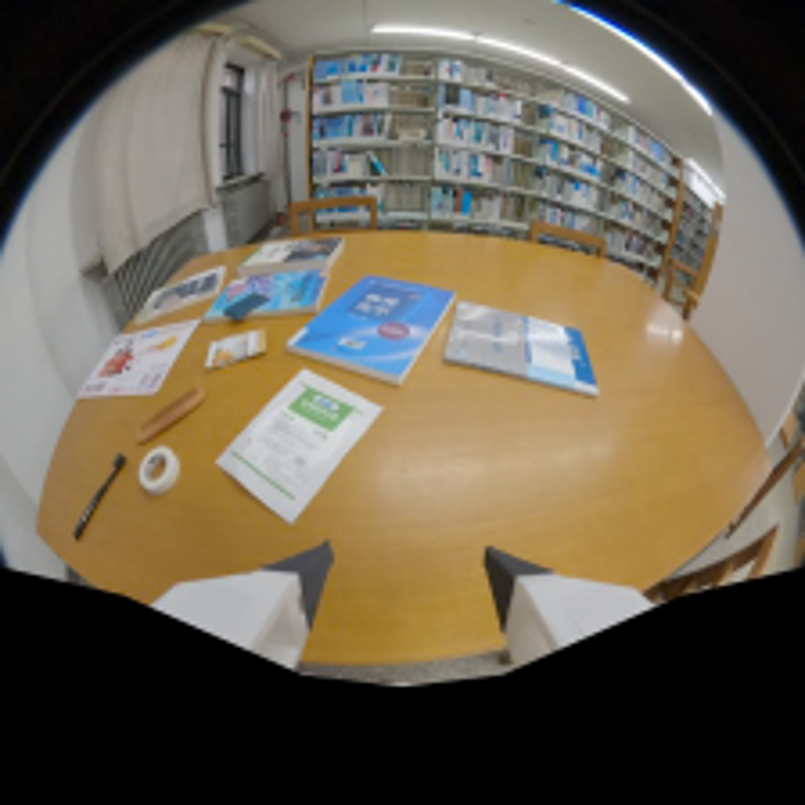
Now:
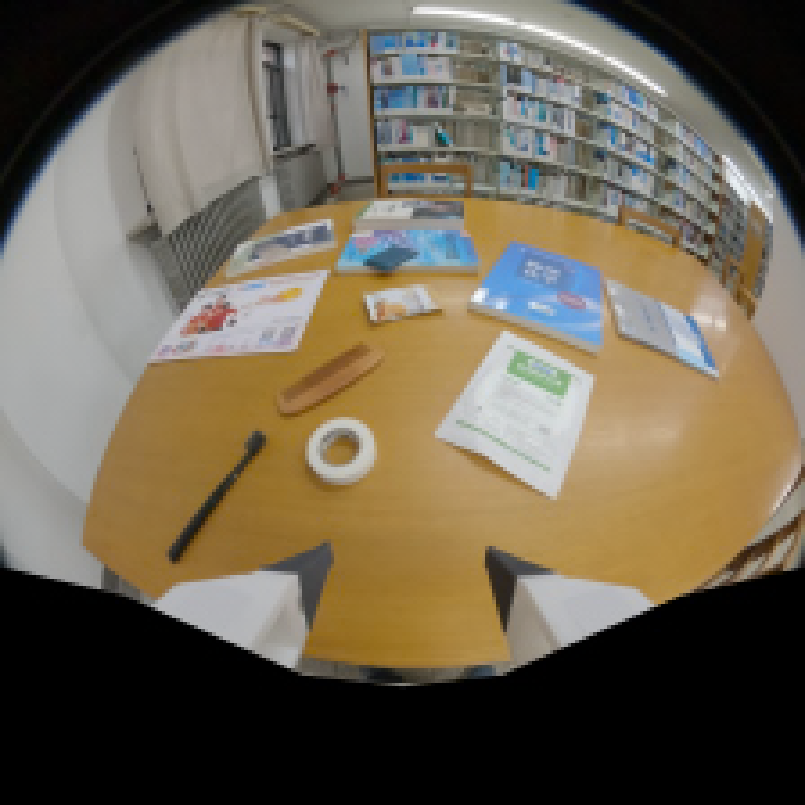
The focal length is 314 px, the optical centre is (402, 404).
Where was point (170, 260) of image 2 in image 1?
[116, 296]
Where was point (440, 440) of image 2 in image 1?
[216, 466]
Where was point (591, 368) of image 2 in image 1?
[383, 399]
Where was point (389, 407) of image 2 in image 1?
[194, 440]
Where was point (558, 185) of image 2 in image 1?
[493, 207]
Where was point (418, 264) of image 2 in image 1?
[264, 310]
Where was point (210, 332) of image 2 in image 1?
[115, 375]
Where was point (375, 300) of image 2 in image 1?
[216, 347]
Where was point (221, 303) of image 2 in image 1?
[126, 349]
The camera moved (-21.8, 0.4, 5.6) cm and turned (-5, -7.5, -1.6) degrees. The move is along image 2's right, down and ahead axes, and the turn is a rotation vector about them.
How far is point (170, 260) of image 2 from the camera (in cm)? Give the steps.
In image 1: (116, 296)
Lens distortion: too large to triangulate
Depth by eye ≈ 119.3 cm
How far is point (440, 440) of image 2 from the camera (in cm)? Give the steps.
In image 1: (216, 466)
Lens distortion: too large to triangulate
Depth by eye ≈ 30.7 cm
